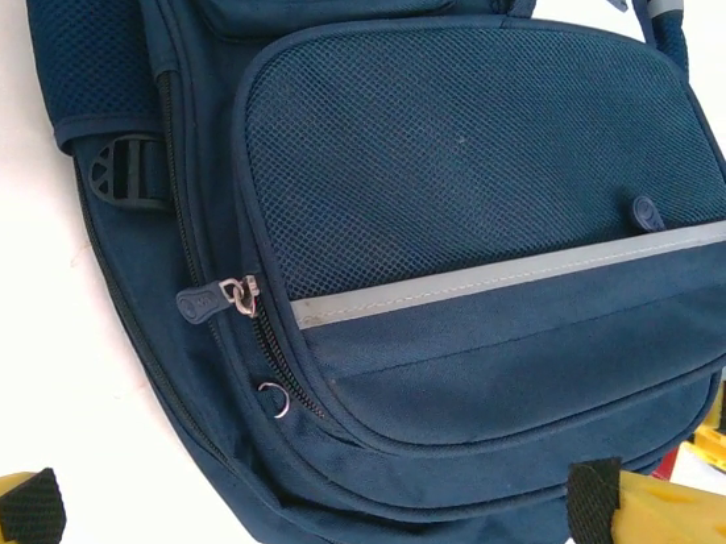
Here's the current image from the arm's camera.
Would lifting the black buckle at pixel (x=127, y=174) straight up in the picture leave it on the left side of the image?

yes

With the picture turned half a revolution, where would the black buckle lie relative to the gripper, right or left?

right

